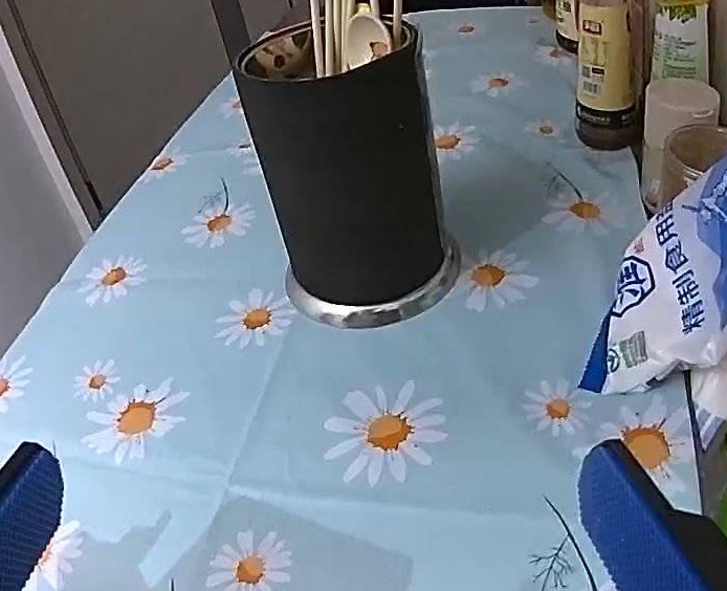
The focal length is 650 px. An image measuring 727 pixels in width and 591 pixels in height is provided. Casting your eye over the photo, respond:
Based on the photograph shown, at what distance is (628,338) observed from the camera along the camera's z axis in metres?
0.328

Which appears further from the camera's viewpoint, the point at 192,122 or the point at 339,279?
the point at 192,122

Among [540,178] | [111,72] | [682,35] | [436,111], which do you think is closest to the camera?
[682,35]

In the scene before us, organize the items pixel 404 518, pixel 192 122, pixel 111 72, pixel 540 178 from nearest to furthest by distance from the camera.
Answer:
pixel 404 518 < pixel 540 178 < pixel 192 122 < pixel 111 72

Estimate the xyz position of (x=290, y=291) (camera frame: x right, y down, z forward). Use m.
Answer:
(-0.049, -0.002, 0.437)

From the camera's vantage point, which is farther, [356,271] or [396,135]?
[356,271]

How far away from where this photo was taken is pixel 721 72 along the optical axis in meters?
0.408

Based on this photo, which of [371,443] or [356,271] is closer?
[371,443]

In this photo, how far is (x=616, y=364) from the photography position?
1.079 feet

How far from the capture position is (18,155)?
66.27 inches

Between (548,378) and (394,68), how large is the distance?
0.186 metres

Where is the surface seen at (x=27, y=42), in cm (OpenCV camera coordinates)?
(-94.9, -72.0, 154.9)

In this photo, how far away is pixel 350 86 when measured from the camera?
1.013 ft

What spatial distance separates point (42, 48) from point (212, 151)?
1.311 m

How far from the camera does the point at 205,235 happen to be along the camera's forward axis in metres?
0.514

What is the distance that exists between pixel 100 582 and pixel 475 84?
22.48 inches

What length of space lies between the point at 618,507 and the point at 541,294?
306mm

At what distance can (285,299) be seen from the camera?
438 mm

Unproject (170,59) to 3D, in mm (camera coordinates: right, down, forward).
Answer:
(-495, -611, 1531)

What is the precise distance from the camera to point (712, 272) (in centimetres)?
29.5

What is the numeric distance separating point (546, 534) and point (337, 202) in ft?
0.677

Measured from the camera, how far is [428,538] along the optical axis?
287 mm

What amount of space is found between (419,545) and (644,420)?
0.133 m
